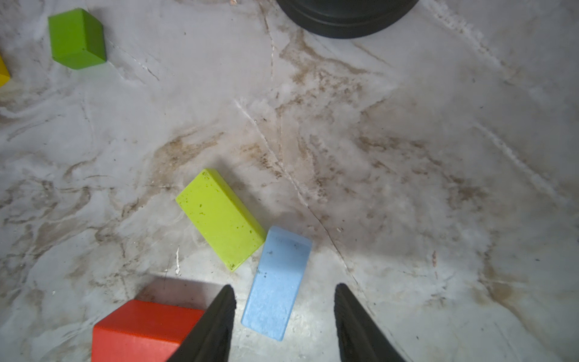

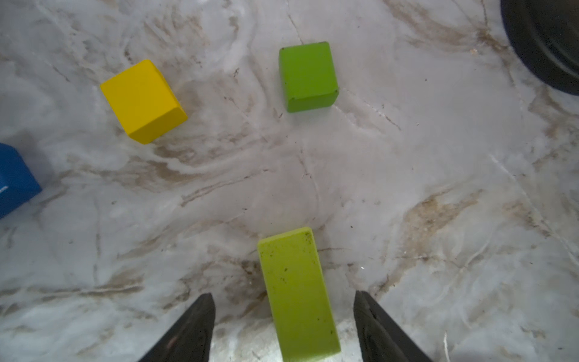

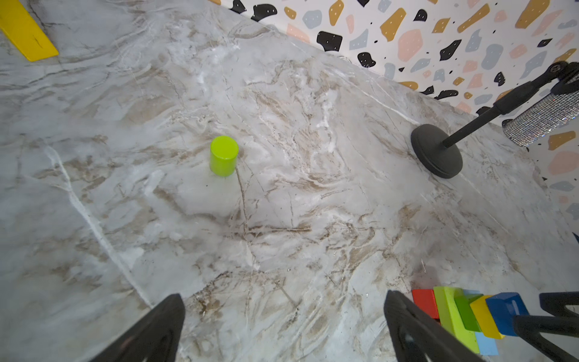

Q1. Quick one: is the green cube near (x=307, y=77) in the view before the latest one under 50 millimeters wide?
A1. yes

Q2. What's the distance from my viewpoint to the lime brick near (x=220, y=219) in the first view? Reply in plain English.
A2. Seen from the camera, the lime brick near (x=220, y=219) in the first view lies at a depth of 132 millimeters.

